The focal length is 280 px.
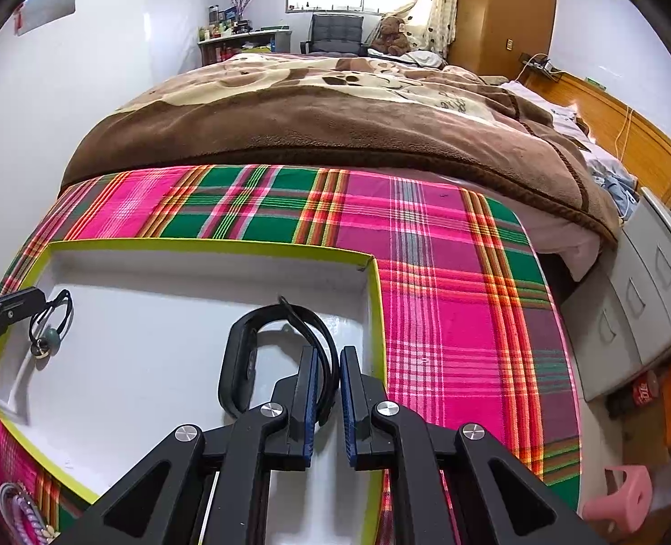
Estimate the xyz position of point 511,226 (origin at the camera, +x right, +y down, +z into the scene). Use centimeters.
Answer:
(17.2, -4.7, 22.9)

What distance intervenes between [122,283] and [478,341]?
0.813 feet

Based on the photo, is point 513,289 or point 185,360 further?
point 513,289

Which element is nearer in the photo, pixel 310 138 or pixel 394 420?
pixel 394 420

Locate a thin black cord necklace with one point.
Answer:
(65,304)

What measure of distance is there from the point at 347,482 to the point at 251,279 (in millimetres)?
123

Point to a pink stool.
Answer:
(621, 493)

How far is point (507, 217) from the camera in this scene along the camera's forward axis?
23.7 cm

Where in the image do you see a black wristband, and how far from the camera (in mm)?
(234, 357), 115 mm

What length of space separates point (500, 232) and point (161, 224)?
0.30 m

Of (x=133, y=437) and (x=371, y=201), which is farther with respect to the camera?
(x=371, y=201)

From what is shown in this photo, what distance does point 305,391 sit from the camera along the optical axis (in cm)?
8.4

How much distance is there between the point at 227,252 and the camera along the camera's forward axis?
5.98 inches

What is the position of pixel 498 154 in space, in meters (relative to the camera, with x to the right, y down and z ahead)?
(0.366, -0.269, 0.506)

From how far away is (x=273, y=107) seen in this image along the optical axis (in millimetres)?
555

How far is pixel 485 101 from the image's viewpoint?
80.4cm

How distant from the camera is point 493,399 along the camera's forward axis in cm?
12.8

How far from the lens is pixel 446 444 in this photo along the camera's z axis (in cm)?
6.2

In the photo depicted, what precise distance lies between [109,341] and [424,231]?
0.24 meters

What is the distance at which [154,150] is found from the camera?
494 mm
